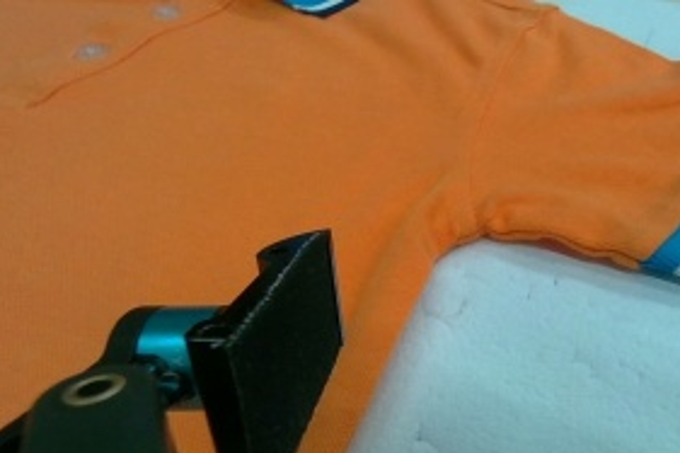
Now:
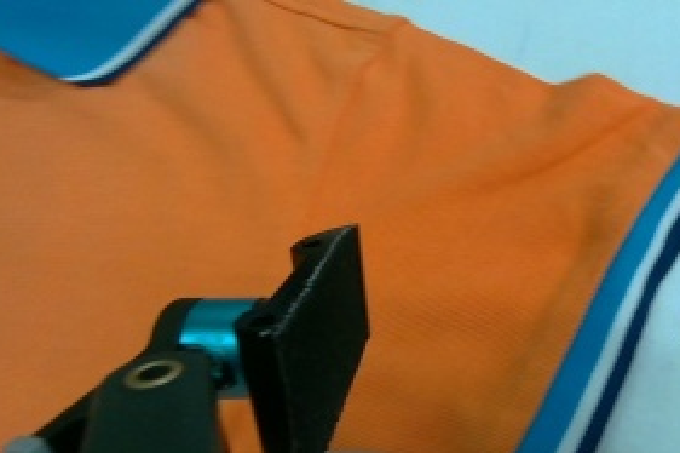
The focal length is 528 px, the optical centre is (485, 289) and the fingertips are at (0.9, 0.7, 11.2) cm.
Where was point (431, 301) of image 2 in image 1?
[584, 167]
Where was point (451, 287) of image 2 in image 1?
[599, 161]
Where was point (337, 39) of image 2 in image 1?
[502, 14]
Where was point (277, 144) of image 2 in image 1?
[458, 64]
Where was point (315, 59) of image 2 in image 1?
[487, 20]
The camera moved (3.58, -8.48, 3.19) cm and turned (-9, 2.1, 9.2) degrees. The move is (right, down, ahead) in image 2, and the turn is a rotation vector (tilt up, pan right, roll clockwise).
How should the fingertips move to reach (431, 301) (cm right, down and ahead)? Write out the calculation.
Match in image 1: (584, 167)
Lens distortion: small
Corrected for the turn = (584, 167) rotated by (9, -2.1, -9.2) degrees = (540, 63)
Shift in y = 63 - 301 = -238 px
Pixels from centre = 63 - 289 = -226 px
Depth = (focal length * move down - pixels from centre * move ahead) / shift = (528 * (-8.48) - (-226) * 3.19) / (-238) = (-4477.44 - (-720.94)) / (-238) = -3756.5 / (-238) = 15.8 cm
Right of the camera = (x - centre x) * depth / focal length = (431 - 485) * 15.8 / 528 = -1.6 cm
Down from the camera = (y - centre y) * depth / focal length = (301 - 289) * 15.8 / 528 = 0.4 cm
Offset = (right, down, depth) - fingertips = (-1.6, 0.4, 15.8) - (0.9, 0.7, 11.2) = (-2.5, -0.3, 4.6) cm
Between the fingers? no
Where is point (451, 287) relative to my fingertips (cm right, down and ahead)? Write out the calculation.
Match in image 1: (599, 161)
Lens distortion: small
Corrected for the turn = (599, 161) rotated by (9, -2.1, -9.2) degrees = (555, 54)
Shift in y = 54 - 287 = -233 px
Pixels from centre = 54 - 289 = -235 px
Depth = (focal length * move down - pixels from centre * move ahead) / shift = (528 * (-8.48) - (-235) * 3.19) / (-233) = (-4477.44 - (-749.65)) / (-233) = -3727.79 / (-233) = 16.0 cm
Right of the camera = (x - centre x) * depth / focal length = (451 - 485) * 16.0 / 528 = -1.0 cm
Down from the camera = (y - centre y) * depth / focal length = (287 - 289) * 16.0 / 528 = -0.1 cm
Offset = (right, down, depth) - fingertips = (-1.0, -0.1, 16.0) - (0.9, 0.7, 11.2) = (-1.9, -0.8, 4.8) cm
Between the fingers? no
